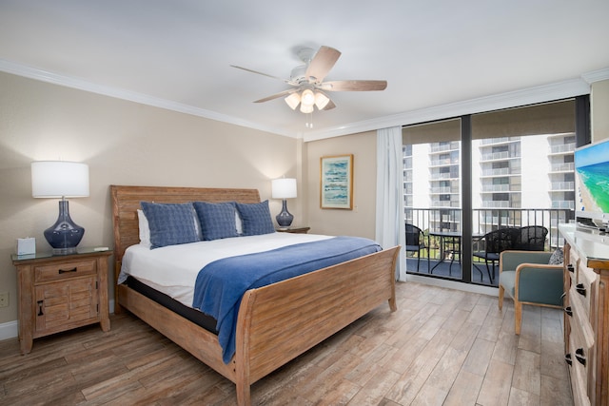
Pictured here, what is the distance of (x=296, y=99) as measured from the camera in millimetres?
2670

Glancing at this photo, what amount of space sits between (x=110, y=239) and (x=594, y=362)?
3873 millimetres

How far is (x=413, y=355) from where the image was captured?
229 centimetres

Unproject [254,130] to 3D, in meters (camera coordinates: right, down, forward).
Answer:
(-0.81, -1.17, 4.71)

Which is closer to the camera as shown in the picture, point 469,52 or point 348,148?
point 469,52

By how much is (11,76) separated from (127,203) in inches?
57.3

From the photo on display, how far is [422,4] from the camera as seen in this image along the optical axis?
6.06 feet

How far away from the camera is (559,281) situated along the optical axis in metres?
2.55

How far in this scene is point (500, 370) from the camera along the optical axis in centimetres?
208

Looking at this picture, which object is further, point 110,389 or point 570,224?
point 570,224

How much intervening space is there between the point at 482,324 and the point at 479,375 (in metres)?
0.95

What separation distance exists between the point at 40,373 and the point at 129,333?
0.67 metres

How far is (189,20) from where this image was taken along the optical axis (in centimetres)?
201

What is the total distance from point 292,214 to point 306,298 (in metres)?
3.27

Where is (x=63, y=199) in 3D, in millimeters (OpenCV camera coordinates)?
(-2272, -36, 2744)

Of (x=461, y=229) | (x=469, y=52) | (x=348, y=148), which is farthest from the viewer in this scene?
(x=348, y=148)

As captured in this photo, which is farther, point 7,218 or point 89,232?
point 89,232

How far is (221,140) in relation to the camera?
13.9 feet

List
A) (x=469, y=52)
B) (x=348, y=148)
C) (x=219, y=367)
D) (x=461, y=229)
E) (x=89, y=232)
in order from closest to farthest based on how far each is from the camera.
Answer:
(x=219, y=367), (x=469, y=52), (x=89, y=232), (x=461, y=229), (x=348, y=148)

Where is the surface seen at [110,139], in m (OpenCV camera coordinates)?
(-2.13, -0.70, 3.21)

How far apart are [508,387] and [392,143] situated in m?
3.25

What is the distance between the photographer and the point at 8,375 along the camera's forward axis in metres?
2.05

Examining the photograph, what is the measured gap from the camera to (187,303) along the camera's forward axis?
2076 mm
